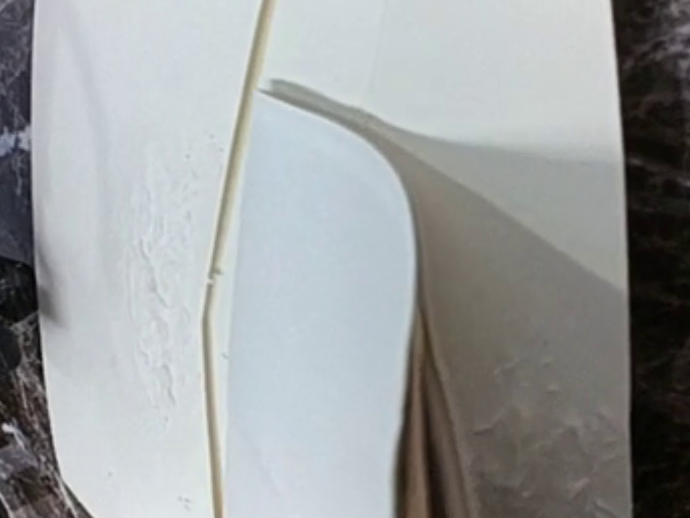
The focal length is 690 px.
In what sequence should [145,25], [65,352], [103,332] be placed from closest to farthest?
[145,25], [103,332], [65,352]

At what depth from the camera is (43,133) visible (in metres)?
0.16

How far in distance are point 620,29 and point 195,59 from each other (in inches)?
2.86

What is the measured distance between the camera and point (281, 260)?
106 mm

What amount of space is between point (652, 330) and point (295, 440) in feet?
0.21

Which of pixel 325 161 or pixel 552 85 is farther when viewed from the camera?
pixel 325 161

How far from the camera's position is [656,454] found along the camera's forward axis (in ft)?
0.24

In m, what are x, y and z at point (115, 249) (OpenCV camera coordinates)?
(-0.051, -0.002, 0.147)

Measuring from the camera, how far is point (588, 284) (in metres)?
0.07

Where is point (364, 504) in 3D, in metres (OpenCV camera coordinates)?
(0.003, 0.039, 0.104)

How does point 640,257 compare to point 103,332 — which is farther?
point 103,332

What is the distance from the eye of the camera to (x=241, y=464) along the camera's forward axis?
129mm

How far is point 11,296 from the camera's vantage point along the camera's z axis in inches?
7.26

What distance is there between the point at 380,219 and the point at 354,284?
0.036 ft

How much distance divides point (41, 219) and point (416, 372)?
0.428 ft

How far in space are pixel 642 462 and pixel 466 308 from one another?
0.096 ft

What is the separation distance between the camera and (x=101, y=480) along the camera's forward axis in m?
0.19

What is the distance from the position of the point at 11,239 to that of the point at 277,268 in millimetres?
134

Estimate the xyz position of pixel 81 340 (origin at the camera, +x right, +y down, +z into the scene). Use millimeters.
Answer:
(-70, 22, 174)

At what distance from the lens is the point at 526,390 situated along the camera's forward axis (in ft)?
0.26

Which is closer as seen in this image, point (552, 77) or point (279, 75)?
point (552, 77)

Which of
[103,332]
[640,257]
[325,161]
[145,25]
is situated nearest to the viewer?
[640,257]

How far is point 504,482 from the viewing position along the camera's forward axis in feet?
0.28
